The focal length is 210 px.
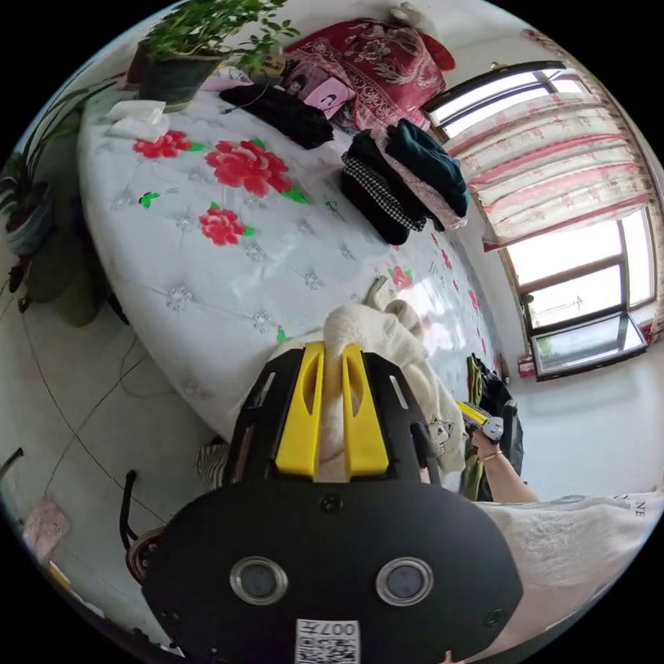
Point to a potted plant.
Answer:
(195, 36)

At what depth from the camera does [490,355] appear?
1600mm

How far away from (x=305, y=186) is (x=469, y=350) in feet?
3.963

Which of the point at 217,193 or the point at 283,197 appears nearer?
the point at 217,193

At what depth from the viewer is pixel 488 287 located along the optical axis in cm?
170.4

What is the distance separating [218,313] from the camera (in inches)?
10.89

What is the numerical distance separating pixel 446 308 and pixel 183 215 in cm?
107.4

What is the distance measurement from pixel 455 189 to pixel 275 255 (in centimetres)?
50.5

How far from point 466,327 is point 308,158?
1.242m

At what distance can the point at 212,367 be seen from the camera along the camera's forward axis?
0.256m

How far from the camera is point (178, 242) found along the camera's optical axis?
252 millimetres

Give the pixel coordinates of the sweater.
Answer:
(400, 344)

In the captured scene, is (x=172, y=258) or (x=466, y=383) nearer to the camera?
(x=172, y=258)

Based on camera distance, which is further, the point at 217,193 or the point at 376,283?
the point at 376,283

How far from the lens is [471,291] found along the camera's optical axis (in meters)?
1.588

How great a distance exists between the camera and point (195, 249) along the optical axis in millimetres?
269

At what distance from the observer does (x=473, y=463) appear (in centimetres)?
70.4

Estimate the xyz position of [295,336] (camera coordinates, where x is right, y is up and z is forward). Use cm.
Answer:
(-6.3, -0.7, 35.6)

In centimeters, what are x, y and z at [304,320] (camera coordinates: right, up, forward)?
(-5.1, 2.1, 37.9)
